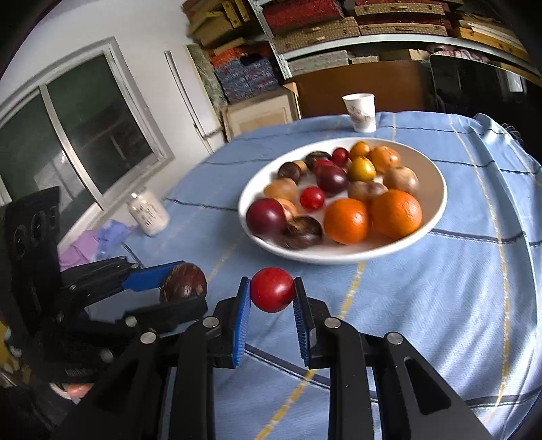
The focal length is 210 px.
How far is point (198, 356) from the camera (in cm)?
6.0
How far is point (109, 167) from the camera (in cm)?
101.1
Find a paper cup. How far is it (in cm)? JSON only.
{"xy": [360, 104], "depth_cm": 35.6}
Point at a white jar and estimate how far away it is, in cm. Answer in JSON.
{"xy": [145, 208], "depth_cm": 34.7}
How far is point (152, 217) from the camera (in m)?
0.360
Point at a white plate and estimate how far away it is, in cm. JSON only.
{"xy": [432, 194], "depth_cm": 17.6}
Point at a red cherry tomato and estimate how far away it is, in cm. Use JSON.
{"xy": [271, 284], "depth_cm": 11.3}
